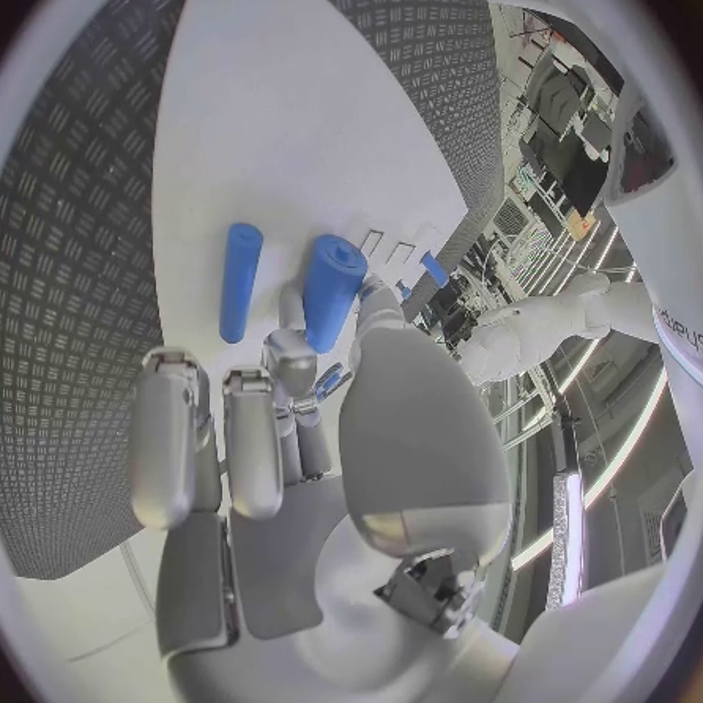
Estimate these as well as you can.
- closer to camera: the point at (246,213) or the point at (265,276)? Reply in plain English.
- Between the point at (246,213) and the point at (265,276), the lens is nearest to the point at (246,213).
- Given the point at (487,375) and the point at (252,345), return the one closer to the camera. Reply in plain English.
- For the point at (487,375) versus the point at (252,345), closer to the camera is the point at (252,345).
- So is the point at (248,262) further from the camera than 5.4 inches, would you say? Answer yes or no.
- No
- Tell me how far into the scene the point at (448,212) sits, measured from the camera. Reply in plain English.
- Relative to the camera, the point at (448,212) sits at a depth of 9.0 inches.
